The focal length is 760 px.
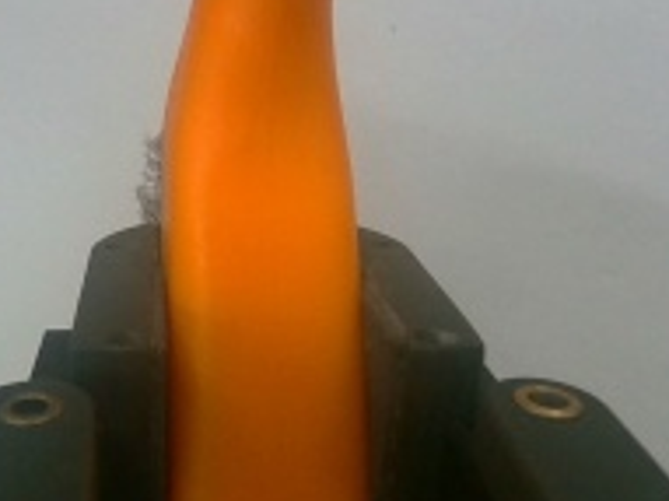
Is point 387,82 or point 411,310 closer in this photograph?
point 411,310

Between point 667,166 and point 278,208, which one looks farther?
point 667,166

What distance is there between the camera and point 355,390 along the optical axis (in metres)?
0.087

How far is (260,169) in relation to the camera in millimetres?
89

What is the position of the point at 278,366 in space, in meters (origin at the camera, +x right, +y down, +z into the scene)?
(-0.006, 0.013, 0.085)

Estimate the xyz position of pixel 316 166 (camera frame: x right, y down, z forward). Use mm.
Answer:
(-2, -10, 92)

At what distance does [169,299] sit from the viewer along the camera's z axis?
3.44 inches

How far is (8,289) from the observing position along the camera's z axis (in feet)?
0.798

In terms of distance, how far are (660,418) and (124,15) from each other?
22.2cm

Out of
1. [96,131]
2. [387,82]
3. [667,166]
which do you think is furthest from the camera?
[96,131]

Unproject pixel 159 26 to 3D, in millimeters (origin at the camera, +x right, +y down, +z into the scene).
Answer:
(-65, -82, 278)

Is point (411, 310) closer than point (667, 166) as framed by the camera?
Yes

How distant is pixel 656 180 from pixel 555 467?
0.160m

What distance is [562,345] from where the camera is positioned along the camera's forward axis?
0.198 meters

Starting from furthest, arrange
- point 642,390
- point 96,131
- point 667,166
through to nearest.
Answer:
point 96,131
point 667,166
point 642,390

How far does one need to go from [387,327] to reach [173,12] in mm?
228

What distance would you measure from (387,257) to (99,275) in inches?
1.44

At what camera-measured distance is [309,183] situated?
0.091 metres

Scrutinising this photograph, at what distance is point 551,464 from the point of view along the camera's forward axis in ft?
0.226

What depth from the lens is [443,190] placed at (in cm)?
22.3

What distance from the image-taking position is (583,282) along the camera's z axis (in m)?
0.204
